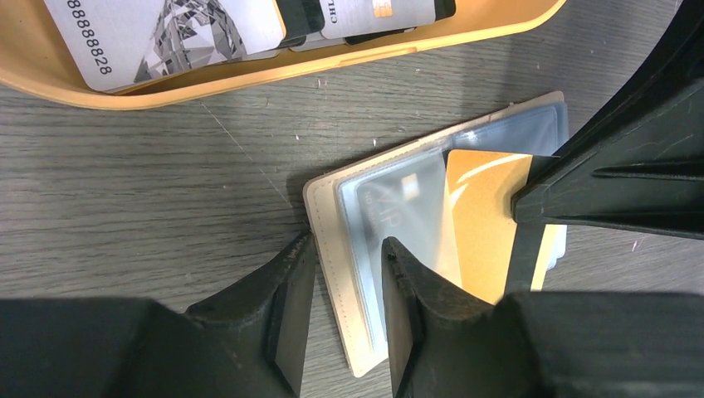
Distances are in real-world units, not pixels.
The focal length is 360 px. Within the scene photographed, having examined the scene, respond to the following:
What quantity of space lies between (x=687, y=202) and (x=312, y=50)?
0.502ft

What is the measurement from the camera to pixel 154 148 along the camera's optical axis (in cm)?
11.8

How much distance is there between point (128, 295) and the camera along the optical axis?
12.7cm

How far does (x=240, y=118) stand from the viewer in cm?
12.8

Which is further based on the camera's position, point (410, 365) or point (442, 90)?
point (442, 90)

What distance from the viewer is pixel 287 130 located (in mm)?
136

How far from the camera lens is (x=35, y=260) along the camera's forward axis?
0.363 ft

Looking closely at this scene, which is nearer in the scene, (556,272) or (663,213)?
(663,213)

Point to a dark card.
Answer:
(298,12)

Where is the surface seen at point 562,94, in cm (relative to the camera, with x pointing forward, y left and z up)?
(19.9, -11.8, 6.0)

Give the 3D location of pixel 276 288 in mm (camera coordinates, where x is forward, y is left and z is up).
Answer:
(89, 19, -21)

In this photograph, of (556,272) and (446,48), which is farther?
(556,272)

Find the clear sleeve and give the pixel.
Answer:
(347, 249)

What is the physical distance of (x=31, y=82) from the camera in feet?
0.22

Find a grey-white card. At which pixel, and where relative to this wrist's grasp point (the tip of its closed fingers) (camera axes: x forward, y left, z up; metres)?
(166,33), offset (-0.054, 0.047, 0.063)

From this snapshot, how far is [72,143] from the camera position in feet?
0.35

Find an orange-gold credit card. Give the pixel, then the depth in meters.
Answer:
[486,224], 0.169 meters

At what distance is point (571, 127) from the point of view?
209 mm

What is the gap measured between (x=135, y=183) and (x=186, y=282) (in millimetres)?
40

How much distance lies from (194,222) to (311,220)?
0.143 feet

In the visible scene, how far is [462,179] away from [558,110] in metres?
0.08
